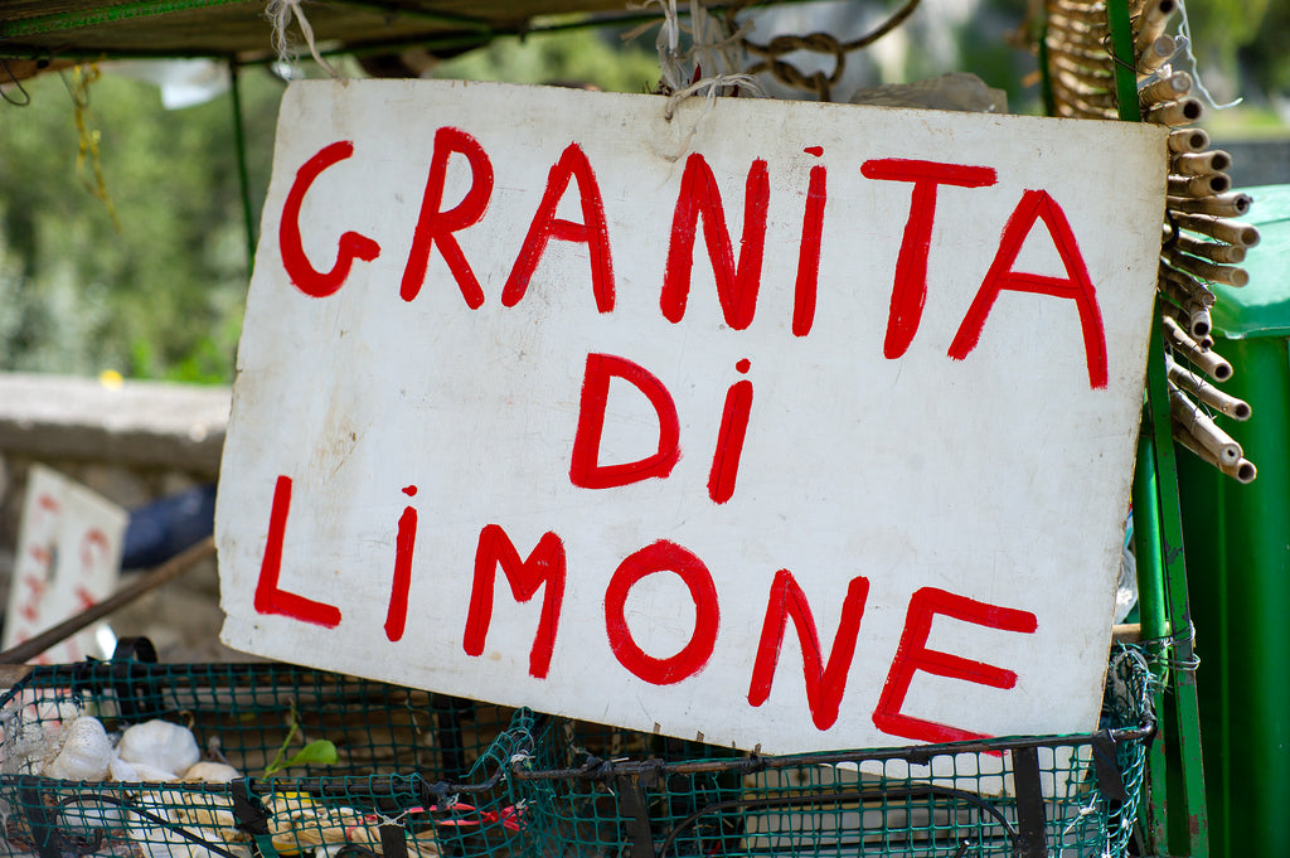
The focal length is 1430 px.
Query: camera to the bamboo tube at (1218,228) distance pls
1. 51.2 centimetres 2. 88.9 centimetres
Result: 2
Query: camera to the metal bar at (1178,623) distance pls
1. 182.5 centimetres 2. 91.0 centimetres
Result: 2
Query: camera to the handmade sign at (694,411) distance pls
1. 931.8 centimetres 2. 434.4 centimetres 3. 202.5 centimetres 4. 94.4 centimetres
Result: 4
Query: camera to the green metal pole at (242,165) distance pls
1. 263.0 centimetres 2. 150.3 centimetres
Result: 2
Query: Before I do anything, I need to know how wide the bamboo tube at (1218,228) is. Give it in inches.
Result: 0.5 inches
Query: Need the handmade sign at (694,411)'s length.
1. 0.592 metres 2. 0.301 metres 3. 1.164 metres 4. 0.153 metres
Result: 1
